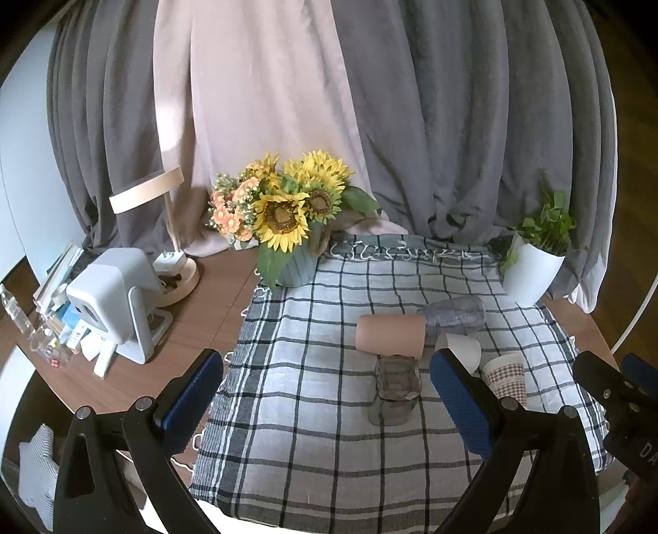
Find which of the spot at (348, 155) and the spot at (414, 126) lies farther from the camera. Return JSON.
Answer:
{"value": "spot at (348, 155)"}
distance from camera to the spot at (443, 152)? Report lengths in inches. A rough figure will do. Return JSON.
Answer:
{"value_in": 18}
which is deeper the spot at (525, 166) or the spot at (207, 473)
Return JSON.
Answer:
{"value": "spot at (525, 166)"}
The spot at (445, 247) is it farther from camera than the spot at (527, 316)? Return JSON.
Answer:
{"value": true}
Please estimate how far the spot at (414, 126) lies from the spot at (527, 316). Report lengths in inches. A rough figure will do. Return JSON.
Answer:
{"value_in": 19}
